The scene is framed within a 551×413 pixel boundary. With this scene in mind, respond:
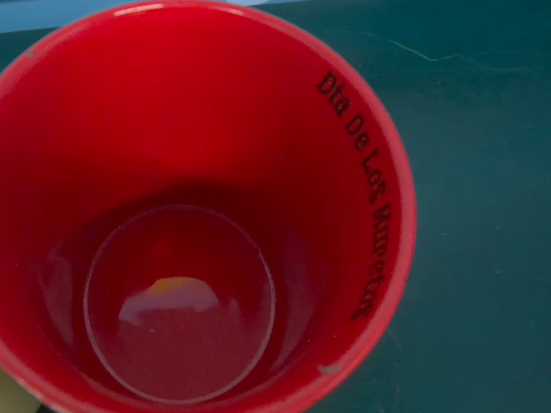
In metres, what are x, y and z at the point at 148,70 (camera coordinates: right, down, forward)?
(-0.030, -0.029, 0.086)

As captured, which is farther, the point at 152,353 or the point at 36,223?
the point at 152,353

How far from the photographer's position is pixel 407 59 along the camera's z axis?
0.270m

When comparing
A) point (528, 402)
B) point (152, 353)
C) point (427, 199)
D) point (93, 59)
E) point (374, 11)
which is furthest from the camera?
point (374, 11)

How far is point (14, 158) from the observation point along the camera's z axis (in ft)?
0.227

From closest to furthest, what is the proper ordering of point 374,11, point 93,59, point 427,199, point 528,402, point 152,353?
point 93,59 → point 152,353 → point 528,402 → point 427,199 → point 374,11

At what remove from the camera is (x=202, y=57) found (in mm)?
87

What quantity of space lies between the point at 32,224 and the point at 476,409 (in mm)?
200

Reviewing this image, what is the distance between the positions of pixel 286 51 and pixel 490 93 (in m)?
0.223

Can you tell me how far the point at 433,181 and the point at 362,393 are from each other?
0.380 feet

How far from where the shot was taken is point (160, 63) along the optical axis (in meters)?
0.085

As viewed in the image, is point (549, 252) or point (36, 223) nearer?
point (36, 223)

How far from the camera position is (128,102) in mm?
89

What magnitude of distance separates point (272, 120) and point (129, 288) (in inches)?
2.82

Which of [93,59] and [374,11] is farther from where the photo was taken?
[374,11]

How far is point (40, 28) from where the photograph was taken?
9.06 inches

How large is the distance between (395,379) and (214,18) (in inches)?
6.58

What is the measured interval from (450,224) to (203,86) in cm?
17.5

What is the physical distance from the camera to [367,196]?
81 millimetres

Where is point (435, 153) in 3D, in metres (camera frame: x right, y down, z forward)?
(0.085, -0.026, 0.243)

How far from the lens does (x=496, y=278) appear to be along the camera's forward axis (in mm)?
218

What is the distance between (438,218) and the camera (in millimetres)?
226

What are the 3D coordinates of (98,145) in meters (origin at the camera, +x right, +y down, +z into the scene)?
(-0.046, -0.015, 0.091)
